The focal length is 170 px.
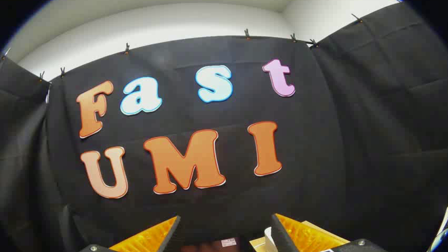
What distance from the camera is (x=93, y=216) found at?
0.608 meters

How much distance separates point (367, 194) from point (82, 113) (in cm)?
175.3

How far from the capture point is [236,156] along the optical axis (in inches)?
30.79

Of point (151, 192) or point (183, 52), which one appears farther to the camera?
point (183, 52)

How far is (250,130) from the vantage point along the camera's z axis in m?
0.823

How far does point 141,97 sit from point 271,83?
0.678 m

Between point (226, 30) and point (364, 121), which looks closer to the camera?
point (364, 121)

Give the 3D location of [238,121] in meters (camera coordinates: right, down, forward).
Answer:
(0.070, -0.028, 0.825)

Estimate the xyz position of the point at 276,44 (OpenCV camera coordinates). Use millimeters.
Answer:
(340, -628, 986)

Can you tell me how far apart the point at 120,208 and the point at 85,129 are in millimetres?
513

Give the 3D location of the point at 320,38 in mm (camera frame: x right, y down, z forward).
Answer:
(695, -765, 961)

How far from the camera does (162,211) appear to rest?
67.3 cm

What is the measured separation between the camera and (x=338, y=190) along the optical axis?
81.7 centimetres

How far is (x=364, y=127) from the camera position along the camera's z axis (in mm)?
764

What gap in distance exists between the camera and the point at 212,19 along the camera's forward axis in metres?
1.025

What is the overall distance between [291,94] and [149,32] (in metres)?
1.027

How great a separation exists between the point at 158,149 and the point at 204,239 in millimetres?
552

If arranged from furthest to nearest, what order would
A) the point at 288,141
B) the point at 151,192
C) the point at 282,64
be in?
the point at 282,64, the point at 288,141, the point at 151,192

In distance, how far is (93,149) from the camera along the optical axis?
692 mm

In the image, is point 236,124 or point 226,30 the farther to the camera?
point 226,30

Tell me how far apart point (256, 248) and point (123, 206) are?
2.221ft

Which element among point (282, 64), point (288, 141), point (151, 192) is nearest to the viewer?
point (151, 192)

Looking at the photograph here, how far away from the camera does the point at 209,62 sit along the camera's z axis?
0.880 metres
